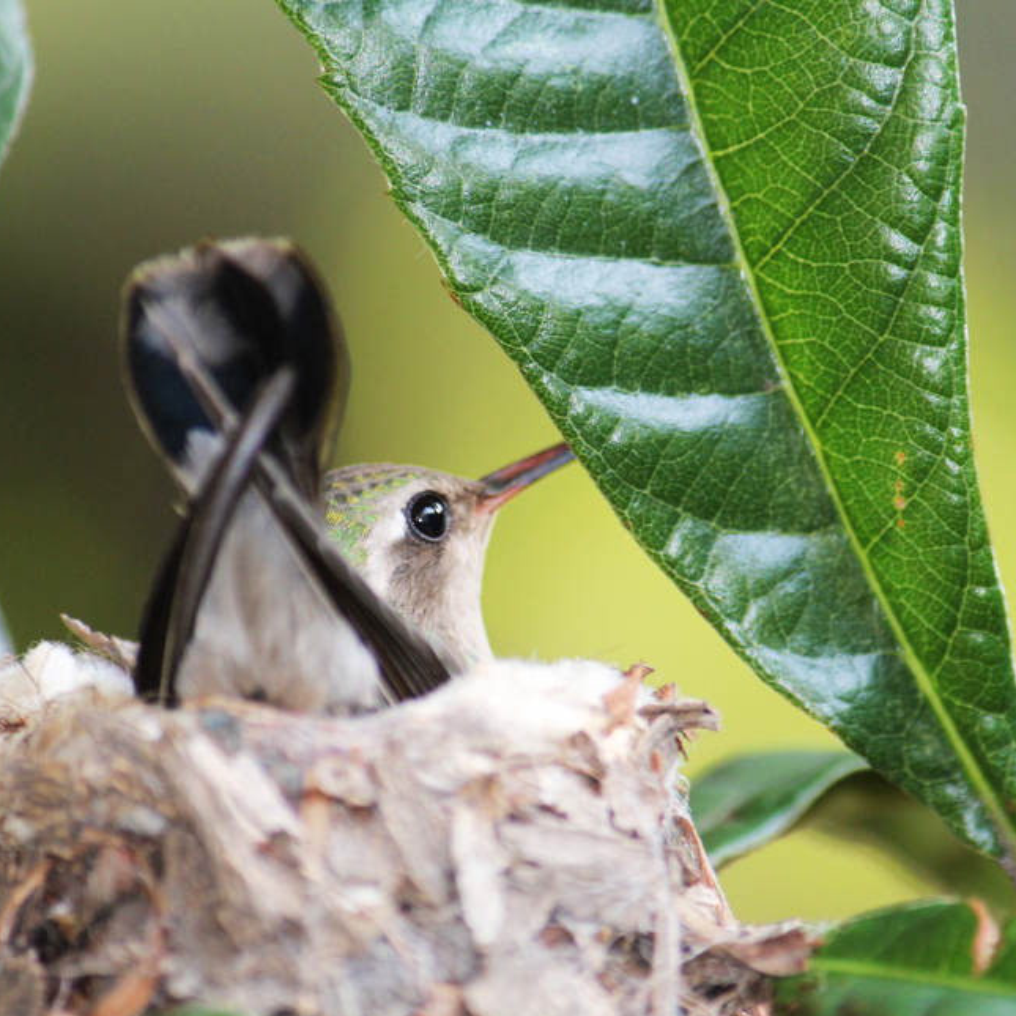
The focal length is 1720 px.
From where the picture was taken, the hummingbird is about 6 in away.
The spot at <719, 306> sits 5 in from the camera.
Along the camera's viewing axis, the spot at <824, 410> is 5 in out.
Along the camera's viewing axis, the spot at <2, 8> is 6 in out.
